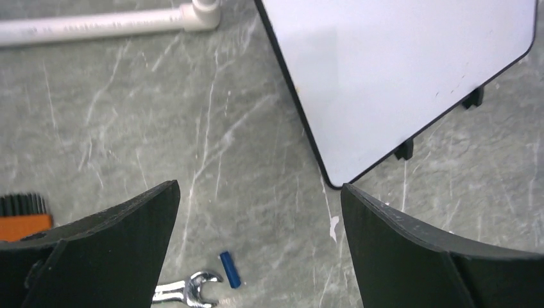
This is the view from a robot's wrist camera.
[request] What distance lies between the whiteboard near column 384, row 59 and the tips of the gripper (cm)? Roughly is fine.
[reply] It's 25 centimeters.
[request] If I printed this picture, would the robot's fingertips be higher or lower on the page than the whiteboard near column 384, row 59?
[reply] In the picture, the robot's fingertips appear lower than the whiteboard near column 384, row 59.
